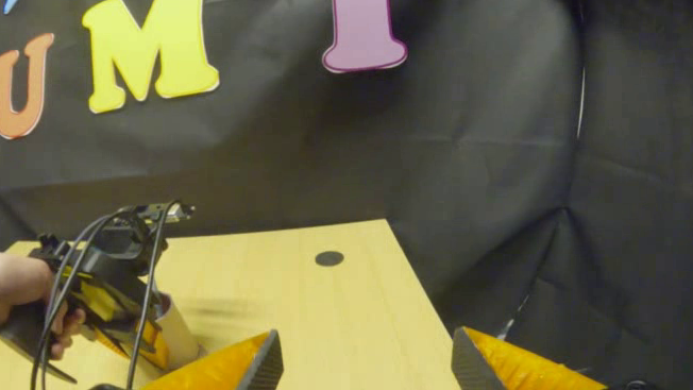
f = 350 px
How far does the camera sit from pixel (376, 314) in millimeters? Number only.
Answer: 459
Depth check: which is nearer the camera, pixel (550, 85) or pixel (406, 358)?
Answer: pixel (406, 358)
closer one? pixel (294, 322) / pixel (381, 237)
Answer: pixel (294, 322)
